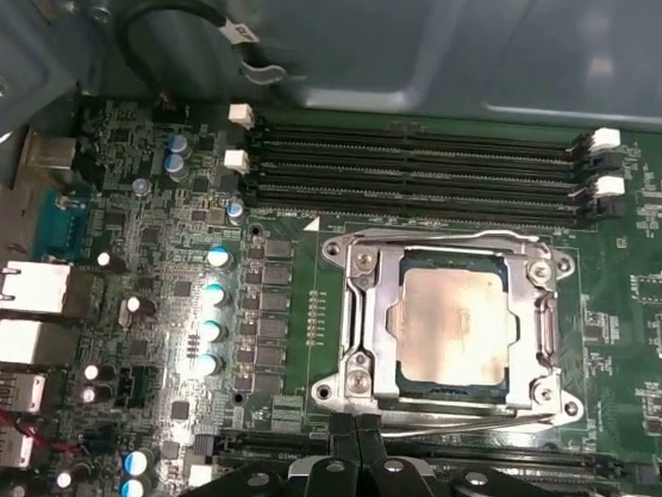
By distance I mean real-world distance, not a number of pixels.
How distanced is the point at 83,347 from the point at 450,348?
0.140 m

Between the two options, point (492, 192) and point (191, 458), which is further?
point (492, 192)

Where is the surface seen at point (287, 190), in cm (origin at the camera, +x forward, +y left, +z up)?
(19.6, 1.8, 2.4)

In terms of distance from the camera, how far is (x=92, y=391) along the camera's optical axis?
16.5 centimetres

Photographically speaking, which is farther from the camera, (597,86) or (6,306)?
(597,86)

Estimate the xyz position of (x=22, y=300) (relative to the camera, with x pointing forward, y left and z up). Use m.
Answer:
(0.155, 0.104, -0.018)

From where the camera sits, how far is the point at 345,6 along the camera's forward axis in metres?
0.155

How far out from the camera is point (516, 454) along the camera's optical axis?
6.80 inches

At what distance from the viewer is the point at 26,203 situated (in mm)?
172

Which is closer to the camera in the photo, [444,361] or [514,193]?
[444,361]

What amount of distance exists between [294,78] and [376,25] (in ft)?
0.150

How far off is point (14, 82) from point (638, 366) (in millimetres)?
238

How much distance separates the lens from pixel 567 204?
19.7cm

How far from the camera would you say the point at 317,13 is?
0.523 feet

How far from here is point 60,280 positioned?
0.518 ft

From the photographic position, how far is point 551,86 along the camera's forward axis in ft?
0.608

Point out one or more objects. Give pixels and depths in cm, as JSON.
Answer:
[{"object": "cpu cover", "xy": [379, 309], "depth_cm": 18.1}, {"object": "case wall", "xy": [420, 33], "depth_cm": 16.4}]

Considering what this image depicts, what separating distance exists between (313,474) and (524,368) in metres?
0.104
